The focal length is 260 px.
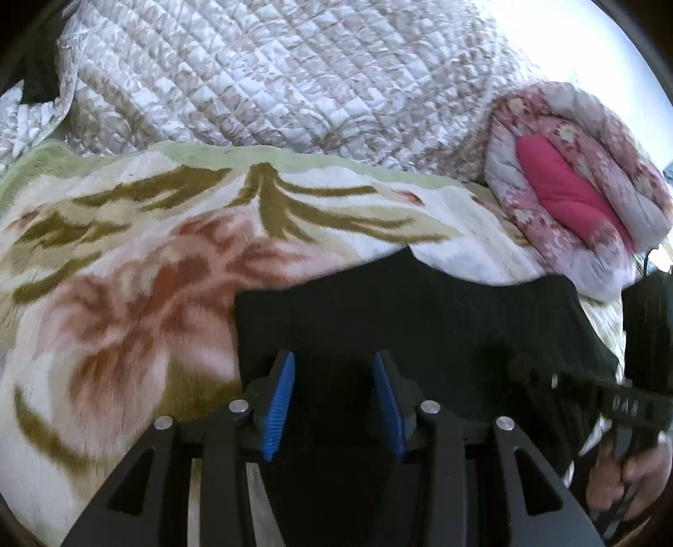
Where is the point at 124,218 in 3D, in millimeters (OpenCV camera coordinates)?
(-190, -65, 173)

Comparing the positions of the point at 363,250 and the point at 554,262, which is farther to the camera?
the point at 554,262

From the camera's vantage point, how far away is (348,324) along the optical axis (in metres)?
0.146

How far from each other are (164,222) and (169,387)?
158 mm

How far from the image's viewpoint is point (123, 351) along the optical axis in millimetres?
116

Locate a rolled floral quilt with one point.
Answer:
[589,177]

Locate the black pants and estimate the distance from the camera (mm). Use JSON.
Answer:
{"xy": [421, 312], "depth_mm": 168}

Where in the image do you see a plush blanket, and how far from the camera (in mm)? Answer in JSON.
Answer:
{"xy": [126, 261], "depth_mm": 159}

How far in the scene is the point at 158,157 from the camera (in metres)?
0.220

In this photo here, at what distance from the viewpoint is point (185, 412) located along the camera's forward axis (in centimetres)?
10.3

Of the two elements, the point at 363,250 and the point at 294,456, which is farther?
the point at 363,250

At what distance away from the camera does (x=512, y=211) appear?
1.400 feet

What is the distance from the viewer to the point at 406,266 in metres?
0.194

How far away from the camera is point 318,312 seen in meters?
0.146

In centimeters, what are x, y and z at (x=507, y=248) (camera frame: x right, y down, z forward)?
(24.8, -5.7, 30.3)

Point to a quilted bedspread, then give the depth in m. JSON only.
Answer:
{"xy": [274, 76], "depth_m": 0.282}

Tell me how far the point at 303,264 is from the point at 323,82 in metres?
0.321

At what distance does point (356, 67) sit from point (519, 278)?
1.315 feet

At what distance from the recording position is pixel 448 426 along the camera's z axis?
6.4 centimetres

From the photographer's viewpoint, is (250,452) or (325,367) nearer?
(250,452)

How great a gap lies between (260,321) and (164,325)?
0.062m
